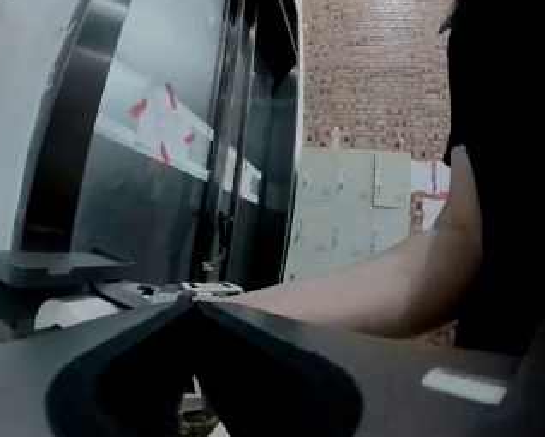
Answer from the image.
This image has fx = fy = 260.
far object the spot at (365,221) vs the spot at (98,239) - the spot at (365,221)
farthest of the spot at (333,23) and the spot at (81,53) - the spot at (333,23)
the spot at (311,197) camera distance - 239 centimeters
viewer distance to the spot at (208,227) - 111 centimeters
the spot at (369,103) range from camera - 253 centimeters
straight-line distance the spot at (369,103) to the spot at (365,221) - 120 centimeters
